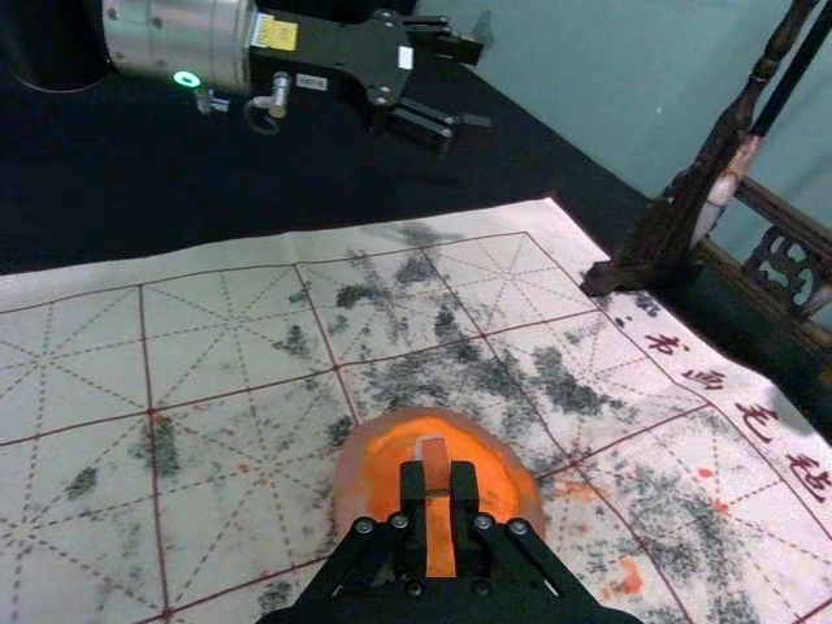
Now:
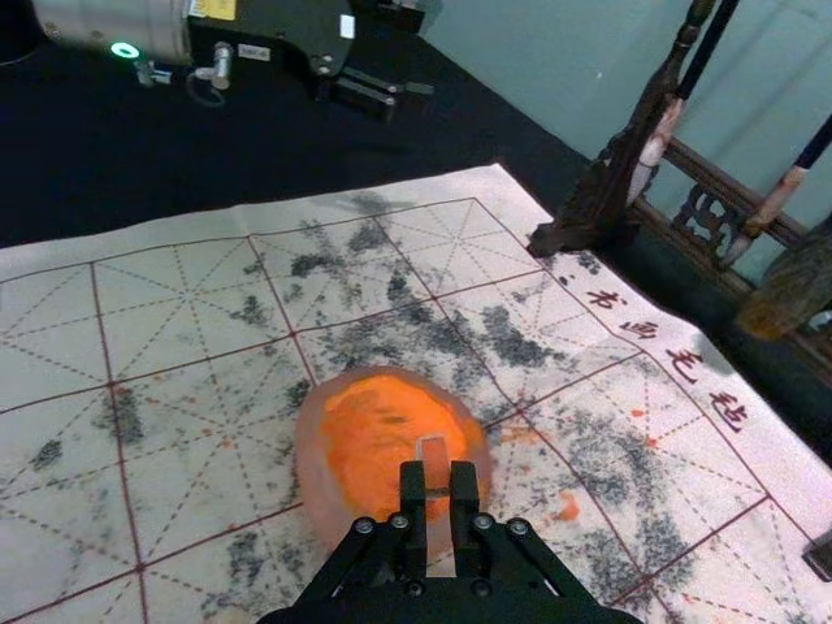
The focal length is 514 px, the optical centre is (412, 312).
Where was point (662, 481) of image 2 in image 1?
[736, 554]
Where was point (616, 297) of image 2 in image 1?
[677, 342]
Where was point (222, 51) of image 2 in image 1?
[281, 80]
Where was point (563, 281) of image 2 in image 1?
[619, 323]
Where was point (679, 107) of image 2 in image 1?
[754, 144]
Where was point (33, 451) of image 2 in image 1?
[68, 478]
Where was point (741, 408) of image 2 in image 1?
[824, 475]
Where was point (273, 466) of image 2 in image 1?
[310, 509]
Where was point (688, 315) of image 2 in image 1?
[759, 366]
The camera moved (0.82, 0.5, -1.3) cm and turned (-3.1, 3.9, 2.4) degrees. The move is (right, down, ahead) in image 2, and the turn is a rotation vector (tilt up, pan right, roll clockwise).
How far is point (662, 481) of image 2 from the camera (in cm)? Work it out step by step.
In image 1: (736, 554)
Lens distortion: small
Without the rotation = (736, 554) rotated by (3.1, -3.9, -2.4) degrees = (691, 500)
Disparity in x = 691 − 662 = 29 px
Pixels from centre = 691 − 412 = 279 px
Depth = (focal length × move right − pixels from centre × move ahead) / disparity = (514 × 0.82 − 279 × (-1.3)) / 29 = (421.48 − (-362.7)) / 29 = 784.18 / 29 = 27.0 cm
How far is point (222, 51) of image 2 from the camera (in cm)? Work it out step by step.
In image 1: (281, 80)
Lens distortion: small
Without the rotation = (281, 80) rotated by (3.1, -3.9, -2.4) degrees = (228, 47)
Disparity in x = 228 − 222 = 6 px, too small to triangulate
Estimated depth ≈ 29.4 cm
